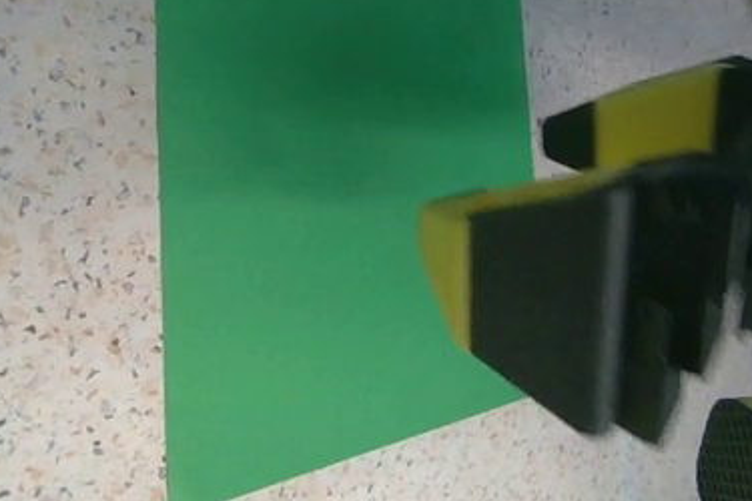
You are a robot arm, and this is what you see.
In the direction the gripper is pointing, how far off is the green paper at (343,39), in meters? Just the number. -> 0.193
